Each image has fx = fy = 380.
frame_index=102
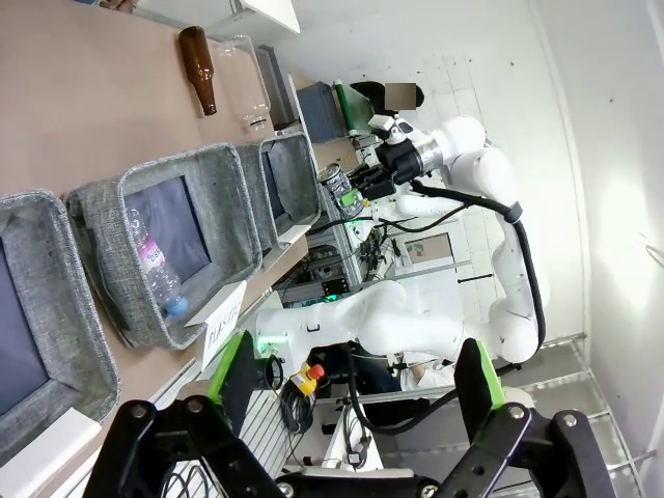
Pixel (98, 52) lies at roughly 44 cm from the camera.
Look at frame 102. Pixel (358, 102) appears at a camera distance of 205 cm.
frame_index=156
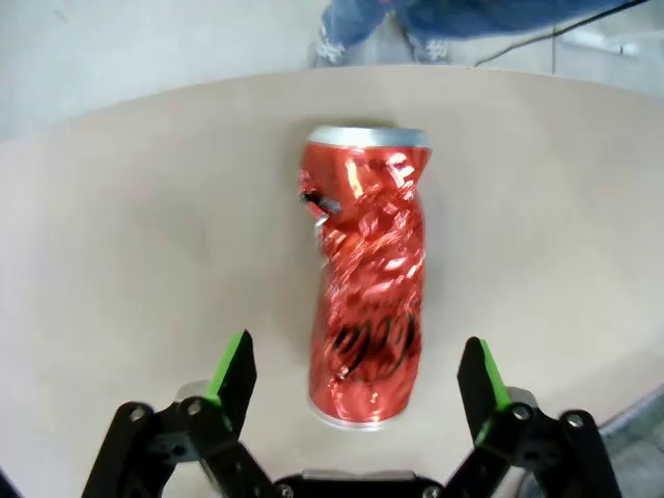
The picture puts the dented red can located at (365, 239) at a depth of 14 cm.
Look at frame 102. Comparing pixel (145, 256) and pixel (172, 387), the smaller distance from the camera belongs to pixel (145, 256).
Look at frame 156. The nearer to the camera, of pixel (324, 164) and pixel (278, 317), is pixel (324, 164).
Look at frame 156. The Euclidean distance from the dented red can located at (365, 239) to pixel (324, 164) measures 3 cm.
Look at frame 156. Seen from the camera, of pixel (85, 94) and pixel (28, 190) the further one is pixel (85, 94).
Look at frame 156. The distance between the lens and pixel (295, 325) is 20 cm.
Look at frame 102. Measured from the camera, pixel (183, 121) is 64 cm away.
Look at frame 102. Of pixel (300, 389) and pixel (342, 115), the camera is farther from pixel (342, 115).
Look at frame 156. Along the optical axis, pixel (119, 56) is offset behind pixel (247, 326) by 65 cm.
